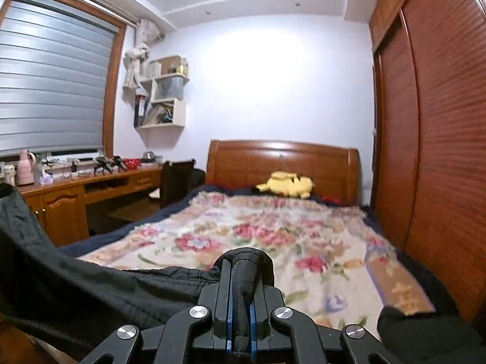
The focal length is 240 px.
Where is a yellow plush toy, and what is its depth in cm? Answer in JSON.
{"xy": [282, 183], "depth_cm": 194.5}
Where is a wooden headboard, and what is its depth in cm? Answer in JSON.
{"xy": [236, 162], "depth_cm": 224.0}
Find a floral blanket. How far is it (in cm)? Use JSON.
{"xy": [336, 271], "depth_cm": 79.4}
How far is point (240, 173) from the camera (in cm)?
221.8
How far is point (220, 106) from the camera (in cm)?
228.5
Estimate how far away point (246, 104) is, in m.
2.223
